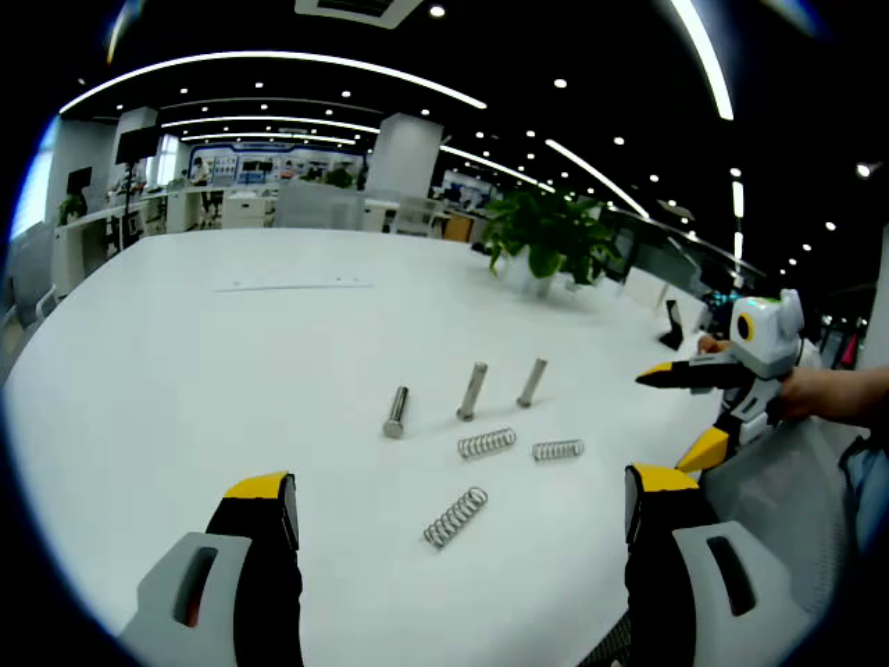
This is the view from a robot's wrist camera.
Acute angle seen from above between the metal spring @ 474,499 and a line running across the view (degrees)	50
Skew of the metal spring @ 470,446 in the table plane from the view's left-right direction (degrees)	25
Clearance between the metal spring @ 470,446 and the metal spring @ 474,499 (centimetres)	3
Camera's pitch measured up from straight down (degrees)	64
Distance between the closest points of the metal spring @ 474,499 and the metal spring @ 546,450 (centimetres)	7
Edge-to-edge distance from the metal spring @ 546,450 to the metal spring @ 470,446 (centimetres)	2
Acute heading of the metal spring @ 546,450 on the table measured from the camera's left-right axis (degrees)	9
